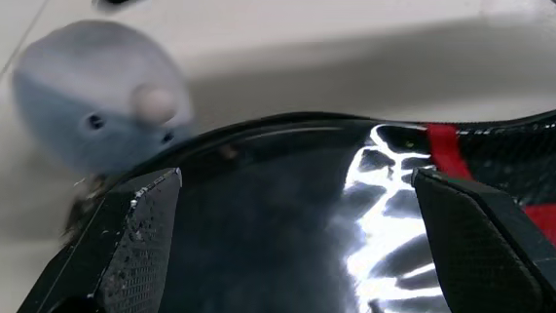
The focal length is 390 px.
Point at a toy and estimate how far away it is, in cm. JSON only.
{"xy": [101, 97], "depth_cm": 14.6}
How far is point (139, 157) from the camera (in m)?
0.16
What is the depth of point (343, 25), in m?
0.26
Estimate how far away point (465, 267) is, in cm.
7.5
